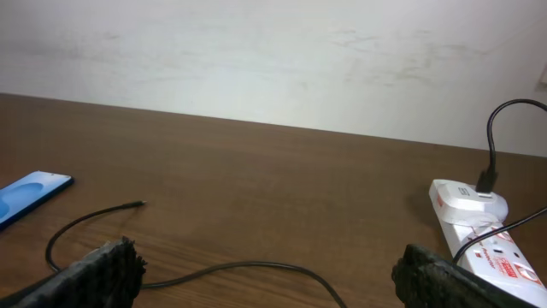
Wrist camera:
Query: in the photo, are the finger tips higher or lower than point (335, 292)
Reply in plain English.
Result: In the photo, the finger tips appear higher than point (335, 292).
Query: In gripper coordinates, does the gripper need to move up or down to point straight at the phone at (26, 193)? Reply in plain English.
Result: For pointing at the phone at (26, 193), the required vertical shift in the gripper's frame is down.
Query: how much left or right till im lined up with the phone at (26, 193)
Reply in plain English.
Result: Measured left/right from the fingertips, the phone at (26, 193) sits 34.4 centimeters left.
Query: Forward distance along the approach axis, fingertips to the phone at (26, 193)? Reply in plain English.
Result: The approach-axis offset between the TCP and the phone at (26, 193) is 25.1 centimeters.
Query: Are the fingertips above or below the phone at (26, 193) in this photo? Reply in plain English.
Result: The fingertips appear below the phone at (26, 193) in the photo.
